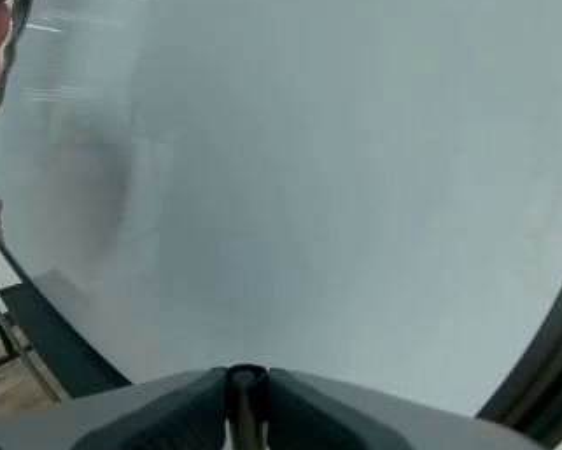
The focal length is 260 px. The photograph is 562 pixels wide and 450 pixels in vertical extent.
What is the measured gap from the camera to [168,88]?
140 millimetres

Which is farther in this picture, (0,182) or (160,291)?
(0,182)

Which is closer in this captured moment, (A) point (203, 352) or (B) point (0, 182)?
(A) point (203, 352)

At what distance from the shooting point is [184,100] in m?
0.137

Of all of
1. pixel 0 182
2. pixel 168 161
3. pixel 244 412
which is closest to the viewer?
pixel 244 412

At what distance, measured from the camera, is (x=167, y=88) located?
14.0 cm

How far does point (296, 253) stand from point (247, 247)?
2.6 centimetres

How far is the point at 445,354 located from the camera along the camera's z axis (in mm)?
107

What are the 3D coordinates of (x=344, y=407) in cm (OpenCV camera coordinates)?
(2.1, 5.5, 7.1)

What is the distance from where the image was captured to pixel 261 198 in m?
0.130

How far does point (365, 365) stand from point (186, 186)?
0.136 meters

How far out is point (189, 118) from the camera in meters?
0.138

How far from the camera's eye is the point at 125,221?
0.545ft

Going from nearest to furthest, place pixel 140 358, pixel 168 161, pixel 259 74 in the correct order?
pixel 259 74
pixel 168 161
pixel 140 358

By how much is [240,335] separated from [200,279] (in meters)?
0.041

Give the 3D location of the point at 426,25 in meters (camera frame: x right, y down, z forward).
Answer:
(0.064, -0.085, 0.094)

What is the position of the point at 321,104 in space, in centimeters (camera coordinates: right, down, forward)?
(1.8, -5.3, 11.2)

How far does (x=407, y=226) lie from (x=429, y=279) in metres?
0.025

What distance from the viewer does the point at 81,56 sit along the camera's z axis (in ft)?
0.536

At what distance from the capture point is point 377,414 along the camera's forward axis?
6.6 cm

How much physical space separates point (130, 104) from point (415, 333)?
212mm

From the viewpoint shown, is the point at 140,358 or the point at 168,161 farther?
the point at 140,358

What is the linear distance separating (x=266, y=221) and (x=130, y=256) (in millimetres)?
110
